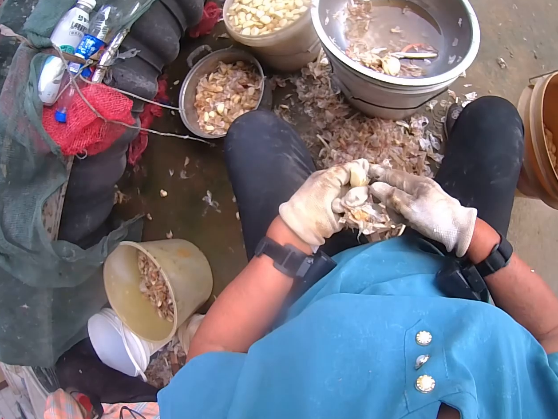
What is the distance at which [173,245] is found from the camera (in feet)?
2.700

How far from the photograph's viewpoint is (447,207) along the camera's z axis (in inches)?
10.02

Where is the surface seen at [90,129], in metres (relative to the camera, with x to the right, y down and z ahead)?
(-0.351, -0.146, 0.400)

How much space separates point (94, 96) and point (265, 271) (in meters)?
0.410

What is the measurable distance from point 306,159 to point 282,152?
0.158 ft

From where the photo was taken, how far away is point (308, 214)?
0.324 meters

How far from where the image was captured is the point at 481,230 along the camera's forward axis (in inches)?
9.41

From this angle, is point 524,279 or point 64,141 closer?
point 524,279

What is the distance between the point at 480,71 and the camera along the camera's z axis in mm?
606

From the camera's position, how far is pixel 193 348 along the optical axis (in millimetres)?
308

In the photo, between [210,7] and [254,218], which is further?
[210,7]

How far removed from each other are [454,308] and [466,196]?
7.19 inches

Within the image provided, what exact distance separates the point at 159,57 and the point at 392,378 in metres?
0.813

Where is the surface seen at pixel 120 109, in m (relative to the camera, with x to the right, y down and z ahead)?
(-0.287, -0.177, 0.404)

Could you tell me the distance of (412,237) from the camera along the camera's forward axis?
13.55 inches

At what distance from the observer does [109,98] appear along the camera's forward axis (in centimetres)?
38.2

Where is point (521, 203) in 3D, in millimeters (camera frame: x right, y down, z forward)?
(780, -20, 619)

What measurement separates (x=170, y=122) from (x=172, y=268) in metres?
0.547

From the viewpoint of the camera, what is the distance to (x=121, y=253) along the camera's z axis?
0.795 meters

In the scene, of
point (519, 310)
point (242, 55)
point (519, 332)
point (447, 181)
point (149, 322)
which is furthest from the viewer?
point (149, 322)

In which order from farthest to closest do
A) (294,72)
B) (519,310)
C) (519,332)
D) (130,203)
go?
(130,203)
(294,72)
(519,310)
(519,332)

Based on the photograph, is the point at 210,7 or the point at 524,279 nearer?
the point at 524,279

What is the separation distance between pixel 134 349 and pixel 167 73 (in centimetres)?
101.6
